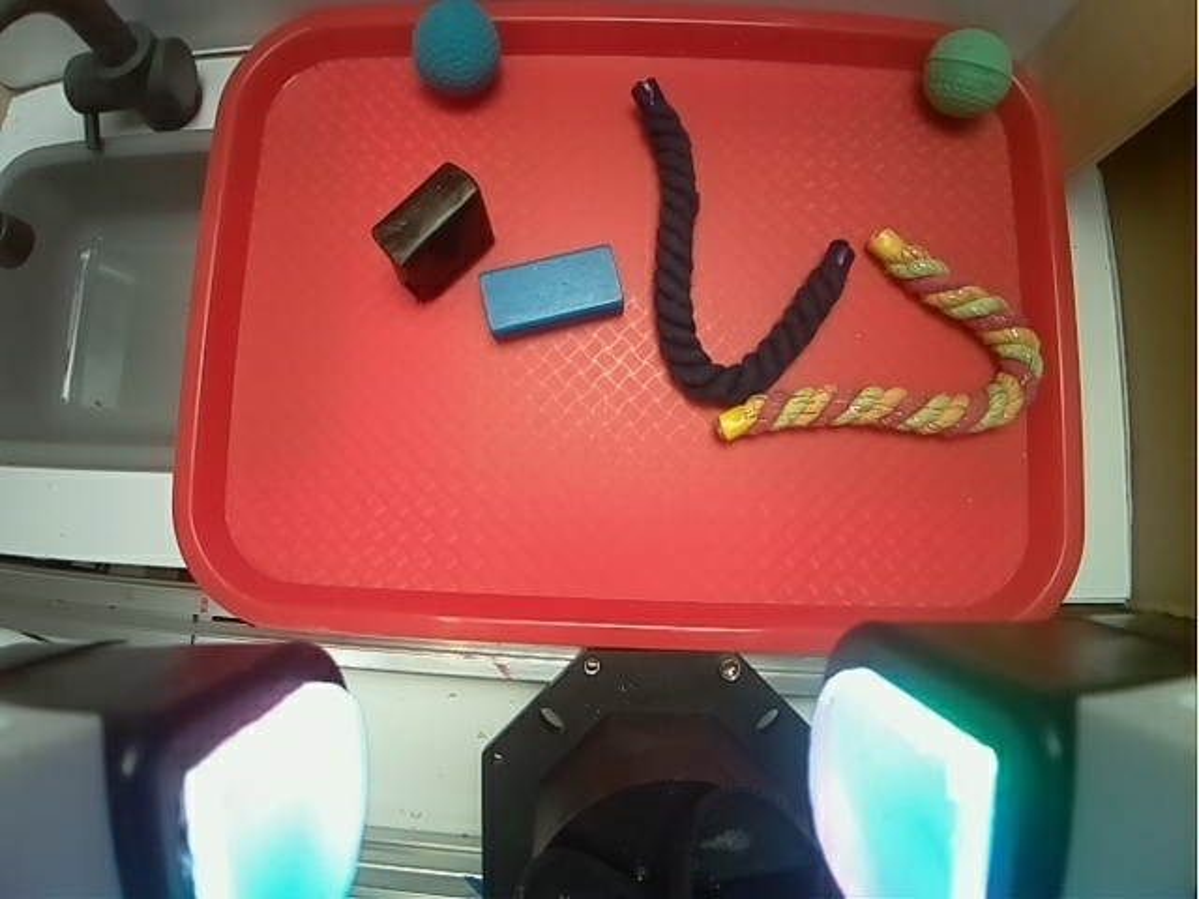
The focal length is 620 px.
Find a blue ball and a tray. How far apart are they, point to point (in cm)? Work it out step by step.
Blue ball: at (454, 45), depth: about 28.0 cm
Tray: at (564, 508), depth: about 28.7 cm
Difference across the image: about 22.3 cm
Depth difference = 28.7 - 28.0 = 0.7 cm
Straight-line distance = sqrt(difference across the image^2 + depth difference^2) = sqrt(22.3^2 + 0.7^2) = 22.3 cm
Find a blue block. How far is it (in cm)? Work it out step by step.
Pixel: (553, 289)
Edge pixels: (485, 307), (619, 277)
Apparent size = sqrt((619 - 485)^2 + (307 - 277)^2) = 137 px
Actual size: about 6.3 cm
Distance = focal length * actual size / apparent size = 620 * 6.3 / 137 = 28.5 cm
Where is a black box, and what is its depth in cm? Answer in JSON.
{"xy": [433, 229], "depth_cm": 26.0}
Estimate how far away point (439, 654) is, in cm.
28.8
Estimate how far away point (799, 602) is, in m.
0.279
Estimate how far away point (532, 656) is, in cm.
28.6
